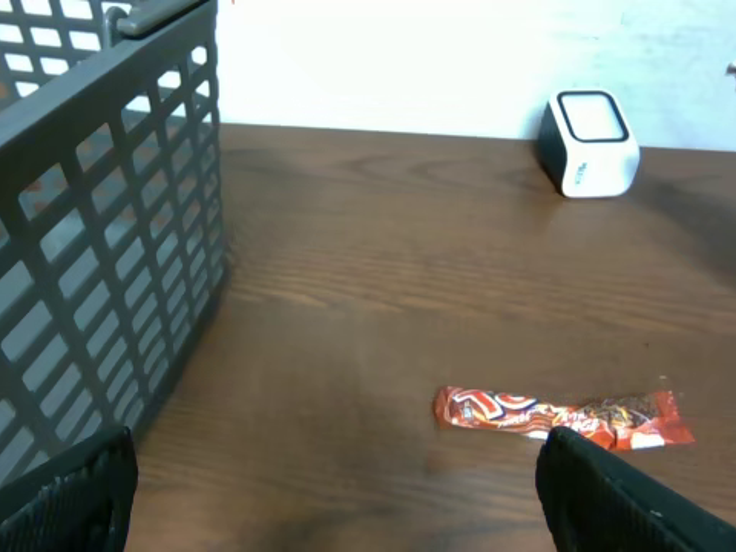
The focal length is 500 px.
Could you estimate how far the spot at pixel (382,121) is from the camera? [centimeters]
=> That's 69.6 cm.
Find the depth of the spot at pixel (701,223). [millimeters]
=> The depth is 586 mm.
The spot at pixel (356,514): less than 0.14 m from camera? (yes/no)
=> No.
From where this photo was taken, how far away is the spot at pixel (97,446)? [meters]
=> Roughly 0.080 m from the viewpoint.
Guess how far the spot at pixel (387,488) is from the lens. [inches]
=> Its depth is about 13.7 in.
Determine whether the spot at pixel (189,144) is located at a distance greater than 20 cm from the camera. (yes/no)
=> Yes.
